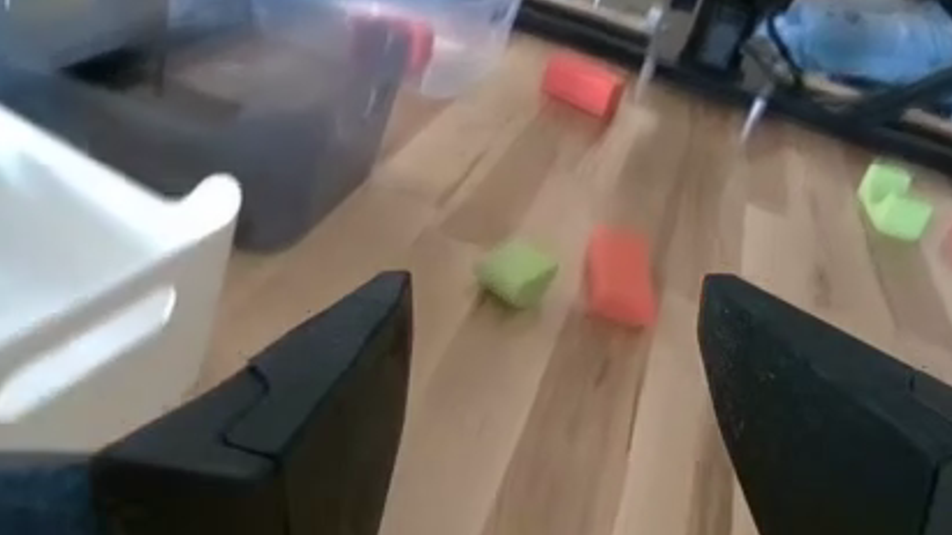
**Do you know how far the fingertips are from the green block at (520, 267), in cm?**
Roughly 26.8 cm.

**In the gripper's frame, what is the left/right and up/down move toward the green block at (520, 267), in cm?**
Left: 0.2 cm, down: 11.4 cm.

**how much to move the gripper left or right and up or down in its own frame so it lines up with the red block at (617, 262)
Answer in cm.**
Right: 5.1 cm, down: 12.5 cm.

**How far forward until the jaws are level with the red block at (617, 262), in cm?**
Roughly 27.1 cm.

